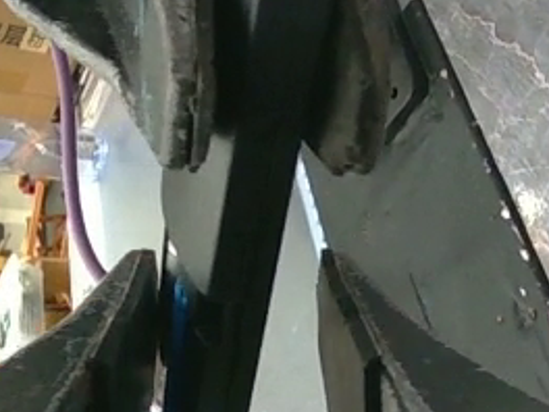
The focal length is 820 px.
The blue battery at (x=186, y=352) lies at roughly 120 mm from the camera.
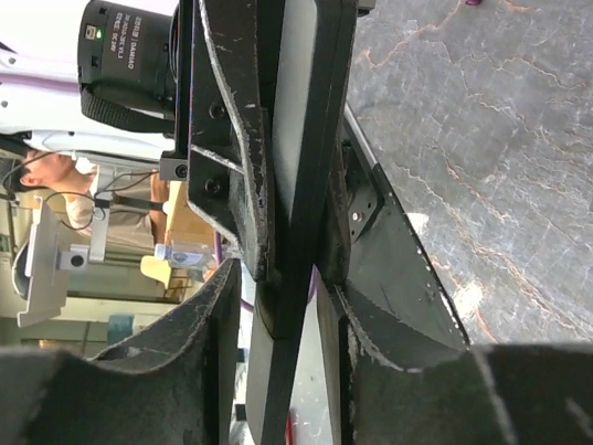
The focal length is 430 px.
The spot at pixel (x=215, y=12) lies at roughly 143 mm from the camera.
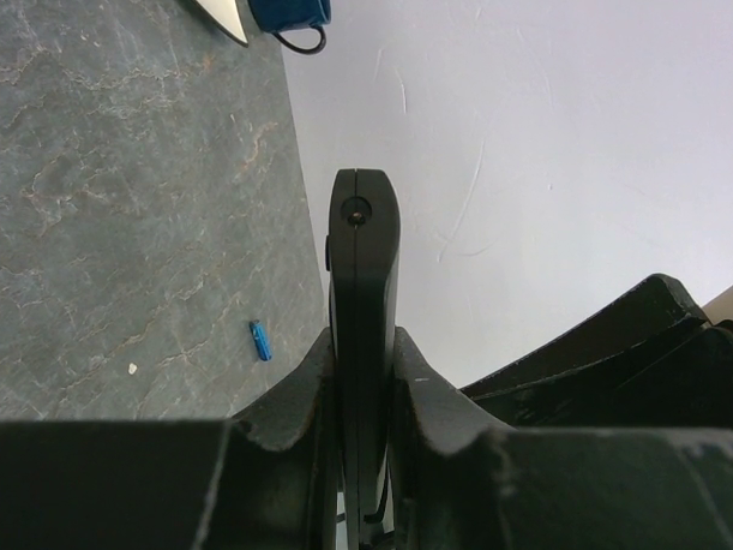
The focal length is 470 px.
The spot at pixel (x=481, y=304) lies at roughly 759 mm from the camera.
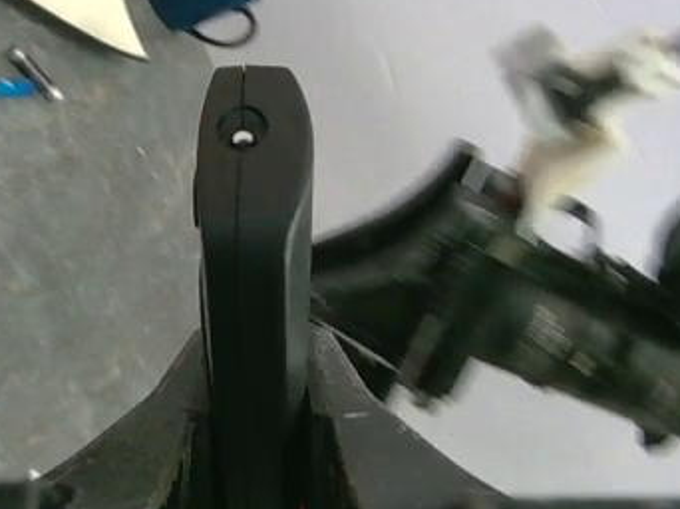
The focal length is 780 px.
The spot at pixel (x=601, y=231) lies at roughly 788 mm from the camera.
